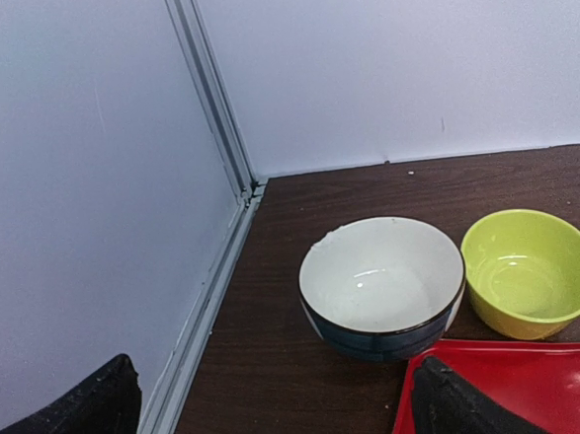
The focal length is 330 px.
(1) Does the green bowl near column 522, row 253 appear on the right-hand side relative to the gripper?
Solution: yes
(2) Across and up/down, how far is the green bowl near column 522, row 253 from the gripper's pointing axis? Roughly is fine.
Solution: right 0.22 metres, then down 0.05 metres
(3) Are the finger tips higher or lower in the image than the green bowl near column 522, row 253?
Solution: lower
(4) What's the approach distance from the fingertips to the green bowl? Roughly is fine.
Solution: 0.13 metres
